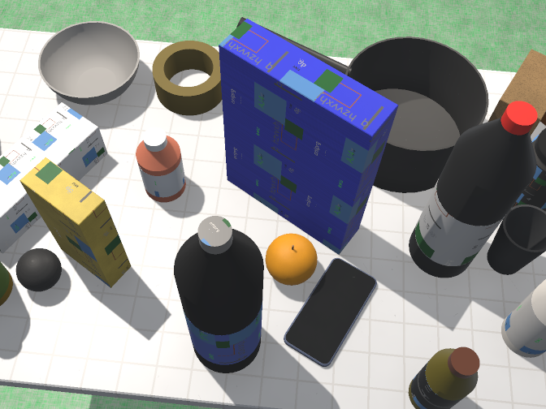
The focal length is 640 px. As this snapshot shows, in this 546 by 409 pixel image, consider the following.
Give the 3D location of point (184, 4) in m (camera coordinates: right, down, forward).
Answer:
(-0.312, -0.708, 2.274)

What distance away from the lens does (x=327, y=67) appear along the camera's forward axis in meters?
0.69

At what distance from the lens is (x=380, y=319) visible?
851mm

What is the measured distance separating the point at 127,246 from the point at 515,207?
519mm

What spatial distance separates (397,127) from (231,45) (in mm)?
386

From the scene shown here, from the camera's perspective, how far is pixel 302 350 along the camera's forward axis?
2.688ft

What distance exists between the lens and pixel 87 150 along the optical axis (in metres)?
0.91

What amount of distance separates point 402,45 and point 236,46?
0.35 m

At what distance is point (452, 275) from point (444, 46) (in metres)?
0.33

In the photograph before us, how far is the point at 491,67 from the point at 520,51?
0.14 meters

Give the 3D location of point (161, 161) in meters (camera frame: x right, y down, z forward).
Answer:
(-0.147, -0.056, 0.848)

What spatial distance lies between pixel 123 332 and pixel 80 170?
0.820ft

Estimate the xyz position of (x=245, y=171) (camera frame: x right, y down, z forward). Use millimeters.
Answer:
(-38, -45, 887)

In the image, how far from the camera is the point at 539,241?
850 millimetres

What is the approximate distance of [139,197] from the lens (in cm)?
93.0

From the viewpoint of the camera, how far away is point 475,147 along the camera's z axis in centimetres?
67.5

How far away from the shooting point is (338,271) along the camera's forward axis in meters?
0.87

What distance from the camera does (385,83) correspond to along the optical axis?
1022 mm
